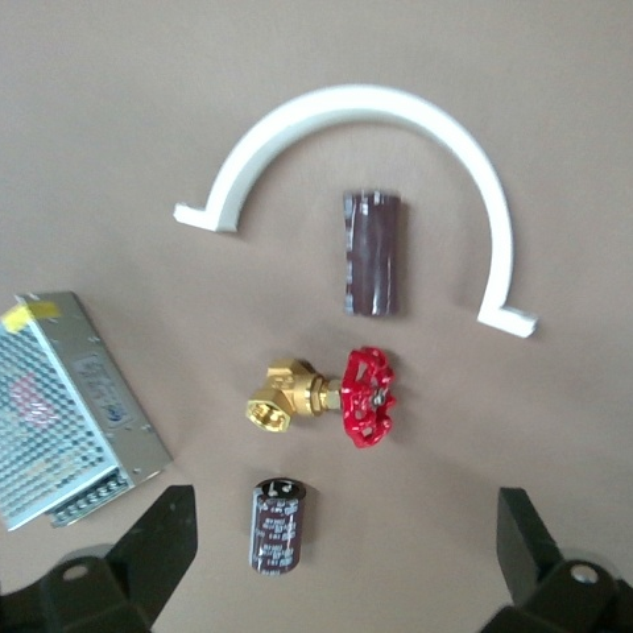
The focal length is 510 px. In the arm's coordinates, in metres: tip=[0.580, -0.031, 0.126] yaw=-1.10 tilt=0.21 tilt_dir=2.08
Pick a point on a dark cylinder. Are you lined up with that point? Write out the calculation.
Dark cylinder: pixel (372, 255)
Going straight down, the gripper lands at: (408, 410)
Offset right in the image ≈ -0.013 m
Offset up in the image ≈ 0.086 m
Image right, in the arm's axes = (cos(yaw), sin(yaw)) = (cos(-1.10), sin(-1.10)) = (0.454, -0.891)
Image up, in the arm's axes = (-sin(yaw), cos(yaw)) = (0.891, 0.454)
Move = offset right × image right + offset up × image up = -0.013 × (0.454, -0.891) + 0.086 × (0.891, 0.454) = (0.071, 0.051) m
Goal = tip + move = (0.580, -0.031) + (0.071, 0.051) = (0.651, 0.020) m
Length of the move = √(0.071² + 0.051²) = 0.087 m
Lined up (within 0.02 m)? 0.087 ≥ 0.02, so no
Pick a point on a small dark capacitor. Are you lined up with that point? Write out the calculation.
Small dark capacitor: pixel (278, 526)
Going straight down, the gripper lands at: (408, 410)
Offset right in the image ≈ -0.072 m
Offset up in the image ≈ -0.064 m
Image right, in the arm's axes = (cos(yaw), sin(yaw)) = (cos(-1.10), sin(-1.10)) = (0.454, -0.891)
Image up, in the arm's axes = (-sin(yaw), cos(yaw)) = (0.891, 0.454)
Move = offset right × image right + offset up × image up = -0.072 × (0.454, -0.891) + (-0.064) × (0.891, 0.454) = (-0.090, 0.035) m
Goal = tip + move = (0.580, -0.031) + (-0.090, 0.035) = (0.490, 0.004) m
Length of the move = √((-0.090)² + 0.035²) = 0.097 m
Lined up (within 0.02 m)? 0.097 ≥ 0.02, so no
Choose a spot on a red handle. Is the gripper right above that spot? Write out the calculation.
Red handle: pixel (350, 397)
Going straight down, the gripper lands at: (408, 410)
Offset right in the image ≈ -0.020 m
Offset up in the image ≈ 0.019 m
Image right, in the arm's axes = (cos(yaw), sin(yaw)) = (cos(-1.10), sin(-1.10)) = (0.454, -0.891)
Image up, in the arm's axes = (-sin(yaw), cos(yaw)) = (0.891, 0.454)
Move = offset right × image right + offset up × image up = -0.020 × (0.454, -0.891) + 0.019 × (0.891, 0.454) = (0.008, 0.026) m
Goal = tip + move = (0.580, -0.031) + (0.008, 0.026) = (0.588, -0.005) m
Length of the move = √(0.008² + 0.026²) = 0.027 m
Lined up (within 0.02 m)? 0.027 ≥ 0.02, so no
